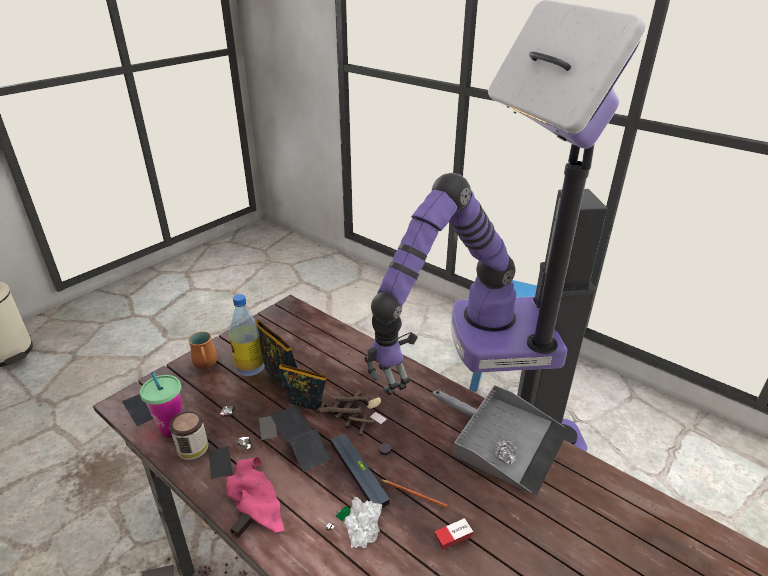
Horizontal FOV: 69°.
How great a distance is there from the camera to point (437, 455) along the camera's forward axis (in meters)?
1.394

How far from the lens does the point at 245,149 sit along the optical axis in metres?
3.849

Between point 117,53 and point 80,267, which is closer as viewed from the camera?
point 117,53

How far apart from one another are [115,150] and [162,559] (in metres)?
2.261

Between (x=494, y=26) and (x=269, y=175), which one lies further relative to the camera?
(x=269, y=175)

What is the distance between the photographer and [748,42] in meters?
1.937

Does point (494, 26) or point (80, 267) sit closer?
point (494, 26)

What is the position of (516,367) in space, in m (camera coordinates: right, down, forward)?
(0.394, 0.236, 1.659)

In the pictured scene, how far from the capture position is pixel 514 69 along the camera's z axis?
1264 mm

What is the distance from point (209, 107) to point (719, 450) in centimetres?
335.0

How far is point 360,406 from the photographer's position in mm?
1522

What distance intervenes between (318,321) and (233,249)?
7.094ft

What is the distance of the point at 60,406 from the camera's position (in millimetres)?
2579

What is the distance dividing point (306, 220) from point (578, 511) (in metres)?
2.994

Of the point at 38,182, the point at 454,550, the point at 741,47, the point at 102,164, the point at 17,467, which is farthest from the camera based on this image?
the point at 102,164

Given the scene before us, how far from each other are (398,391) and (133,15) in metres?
2.657

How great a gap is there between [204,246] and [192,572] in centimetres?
239.8

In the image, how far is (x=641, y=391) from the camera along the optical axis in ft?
8.777

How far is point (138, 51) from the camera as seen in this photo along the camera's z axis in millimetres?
3094

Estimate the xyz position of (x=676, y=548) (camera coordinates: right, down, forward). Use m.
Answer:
(0.622, 0.554, 1.188)

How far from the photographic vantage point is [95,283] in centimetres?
339.0

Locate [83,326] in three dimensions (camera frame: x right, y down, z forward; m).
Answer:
(-1.665, 0.213, 3.092)

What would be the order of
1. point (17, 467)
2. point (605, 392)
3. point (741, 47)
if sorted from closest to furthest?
point (741, 47) < point (17, 467) < point (605, 392)
